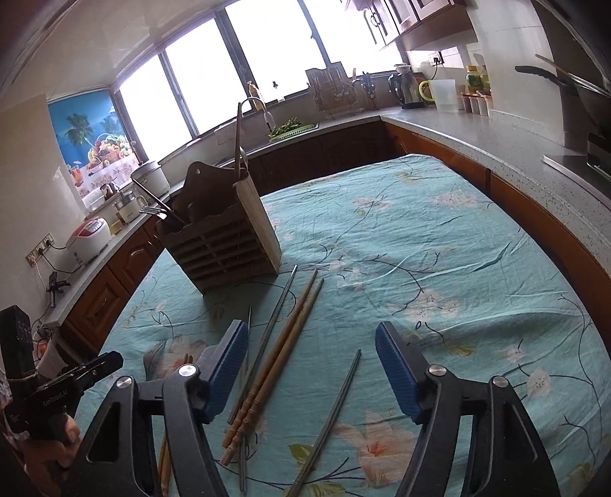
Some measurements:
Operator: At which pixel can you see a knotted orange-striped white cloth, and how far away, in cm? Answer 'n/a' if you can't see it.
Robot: n/a
Operator: Where in the image do you see a single metal chopstick, and how far from the camera (in cm)? Answer 'n/a' if you can't see it.
Robot: (332,416), 15.9 cm
Operator: How far is the spot at pixel (173,434) from where the picture was taken, in cm?
Robot: 4.3 cm
